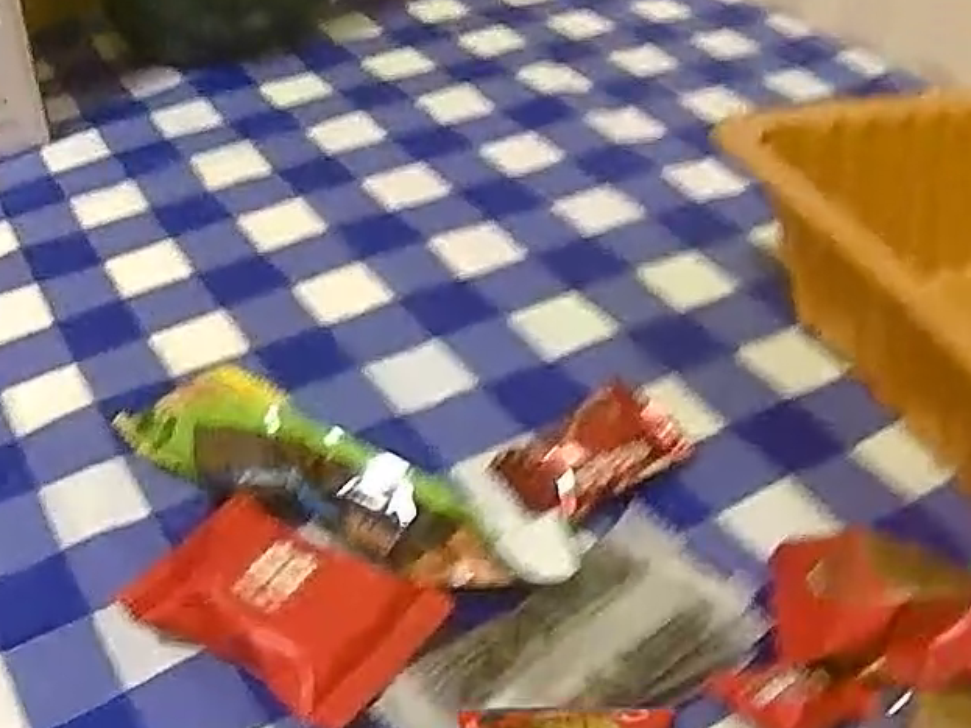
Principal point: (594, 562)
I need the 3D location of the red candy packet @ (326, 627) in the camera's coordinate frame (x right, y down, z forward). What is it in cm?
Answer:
[-5.2, 3.0, 26.7]
